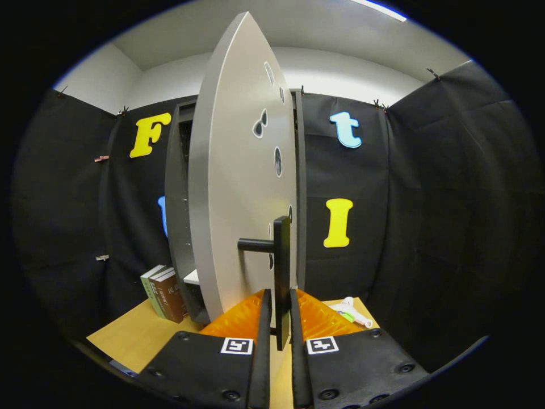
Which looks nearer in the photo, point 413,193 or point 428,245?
point 428,245

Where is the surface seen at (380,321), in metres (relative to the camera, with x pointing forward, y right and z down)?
(0.814, 0.685, 0.855)

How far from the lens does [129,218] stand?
841 mm

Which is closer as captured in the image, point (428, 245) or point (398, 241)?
point (428, 245)

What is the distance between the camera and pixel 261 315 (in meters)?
0.097

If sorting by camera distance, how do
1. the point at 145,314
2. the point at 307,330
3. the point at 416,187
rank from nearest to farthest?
1. the point at 307,330
2. the point at 145,314
3. the point at 416,187

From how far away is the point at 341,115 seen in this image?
3.048ft

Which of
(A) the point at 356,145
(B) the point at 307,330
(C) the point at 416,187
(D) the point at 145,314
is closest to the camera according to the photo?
(B) the point at 307,330

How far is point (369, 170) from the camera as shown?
948mm

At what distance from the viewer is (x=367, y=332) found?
0.195ft

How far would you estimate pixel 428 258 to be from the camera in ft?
2.065

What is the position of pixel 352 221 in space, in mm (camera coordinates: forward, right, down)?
(964, 442, 108)

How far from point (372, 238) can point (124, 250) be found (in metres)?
1.484

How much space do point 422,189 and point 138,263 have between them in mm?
1640

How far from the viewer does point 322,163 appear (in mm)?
949

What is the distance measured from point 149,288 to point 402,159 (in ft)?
4.729

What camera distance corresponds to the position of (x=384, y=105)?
92.9 cm

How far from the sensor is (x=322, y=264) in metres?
0.976

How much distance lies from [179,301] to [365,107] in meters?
1.561

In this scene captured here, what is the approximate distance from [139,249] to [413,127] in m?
1.721

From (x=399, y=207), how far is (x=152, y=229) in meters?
1.382

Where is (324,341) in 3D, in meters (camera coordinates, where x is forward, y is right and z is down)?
(0.059, 0.023, 0.071)
